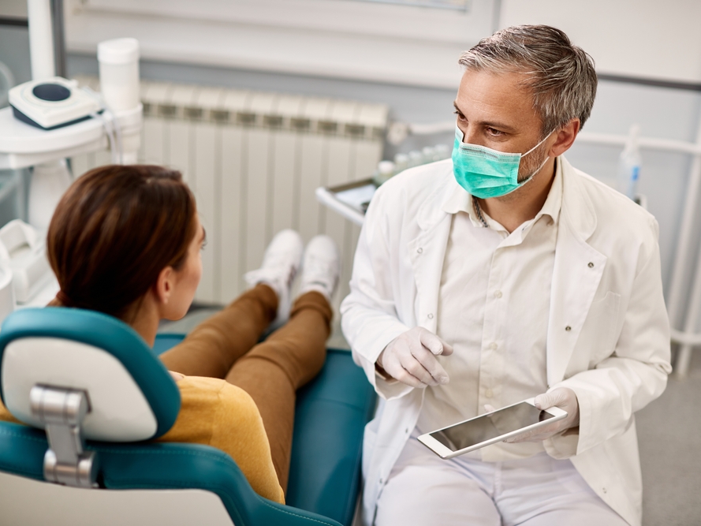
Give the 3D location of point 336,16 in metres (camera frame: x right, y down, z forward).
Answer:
(-0.05, -0.84, 2.39)

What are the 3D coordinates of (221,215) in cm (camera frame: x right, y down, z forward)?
(-46, -17, 249)

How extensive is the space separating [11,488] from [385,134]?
1.85 m

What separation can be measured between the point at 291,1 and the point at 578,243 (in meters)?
1.54

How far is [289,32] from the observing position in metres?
2.43

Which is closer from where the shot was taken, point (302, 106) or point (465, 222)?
point (465, 222)

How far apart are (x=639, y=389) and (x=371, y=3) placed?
1.63 m

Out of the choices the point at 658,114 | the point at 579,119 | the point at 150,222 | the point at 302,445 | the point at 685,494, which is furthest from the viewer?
the point at 658,114

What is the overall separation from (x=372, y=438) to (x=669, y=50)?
1.59 m

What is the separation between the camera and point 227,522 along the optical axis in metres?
0.84

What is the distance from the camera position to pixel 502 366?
1.33m

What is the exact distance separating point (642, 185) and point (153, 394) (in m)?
2.12

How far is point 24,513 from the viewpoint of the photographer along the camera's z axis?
83 cm

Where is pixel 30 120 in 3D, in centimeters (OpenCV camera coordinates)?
(-72, -32, 158)

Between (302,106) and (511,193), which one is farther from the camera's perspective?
(302,106)

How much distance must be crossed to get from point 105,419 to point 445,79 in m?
1.84

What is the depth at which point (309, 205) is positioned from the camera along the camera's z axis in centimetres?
243

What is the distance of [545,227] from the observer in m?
1.31

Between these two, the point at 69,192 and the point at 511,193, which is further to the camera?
the point at 511,193

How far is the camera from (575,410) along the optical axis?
4.01 feet

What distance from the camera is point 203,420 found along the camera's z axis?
2.97 ft

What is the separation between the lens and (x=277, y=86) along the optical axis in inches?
96.4

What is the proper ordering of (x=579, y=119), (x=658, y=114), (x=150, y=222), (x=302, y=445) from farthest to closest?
1. (x=658, y=114)
2. (x=302, y=445)
3. (x=579, y=119)
4. (x=150, y=222)
